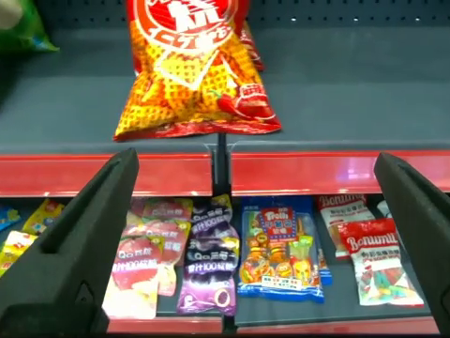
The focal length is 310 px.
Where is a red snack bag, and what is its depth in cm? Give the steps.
Location: (368, 236)
Endpoints: (367, 221), (392, 304)
Size in the image = sqrt((392 - 367)^2 + (304 - 221)^2) = 87 px
True size ≈ 14.0 cm
Distance from the camera = focal length * true size / size in the image = 310 * 14.0 / 87 = 49.9 cm
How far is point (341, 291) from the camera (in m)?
0.504
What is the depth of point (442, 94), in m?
0.293
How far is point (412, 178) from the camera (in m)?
0.106
